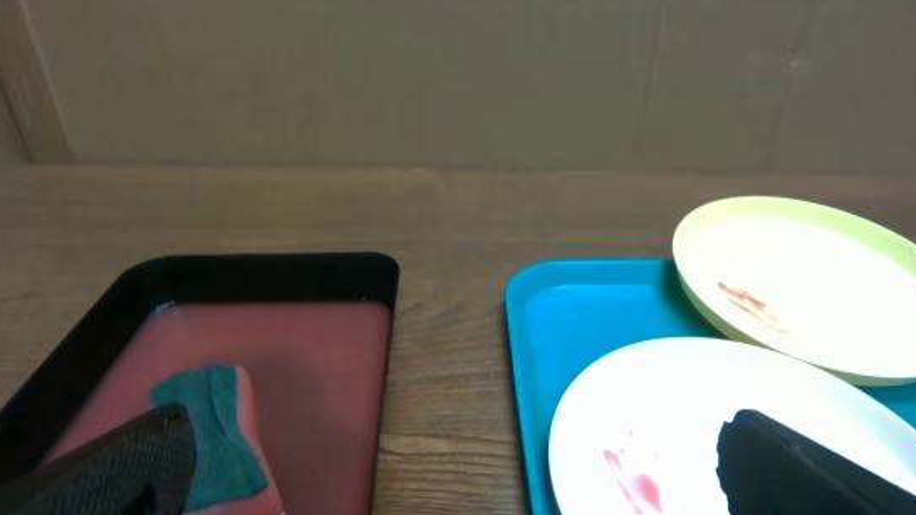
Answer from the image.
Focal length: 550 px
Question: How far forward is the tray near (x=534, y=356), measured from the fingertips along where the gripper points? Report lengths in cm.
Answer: Around 20.5 centimeters to go.

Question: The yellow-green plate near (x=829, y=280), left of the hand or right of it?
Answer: Right, I think.

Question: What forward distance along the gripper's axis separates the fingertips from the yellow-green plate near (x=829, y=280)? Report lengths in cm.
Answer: Approx. 27.8 centimeters.

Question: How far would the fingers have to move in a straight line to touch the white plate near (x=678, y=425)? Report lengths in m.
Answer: I'd put it at 0.238 meters.

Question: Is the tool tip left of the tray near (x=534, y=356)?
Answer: Yes

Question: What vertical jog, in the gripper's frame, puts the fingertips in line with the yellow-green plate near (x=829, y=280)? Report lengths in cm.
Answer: It's 13.1 centimeters down.

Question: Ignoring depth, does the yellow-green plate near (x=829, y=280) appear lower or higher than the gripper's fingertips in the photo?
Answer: In the photo, the yellow-green plate near (x=829, y=280) appears higher than the gripper's fingertips.

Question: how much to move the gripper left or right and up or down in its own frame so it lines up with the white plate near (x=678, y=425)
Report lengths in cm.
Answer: Move the gripper 11.8 centimeters right and 14.5 centimeters down.

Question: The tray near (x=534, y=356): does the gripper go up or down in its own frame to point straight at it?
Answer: For pointing at the tray near (x=534, y=356), the required vertical shift in the tool frame is down.

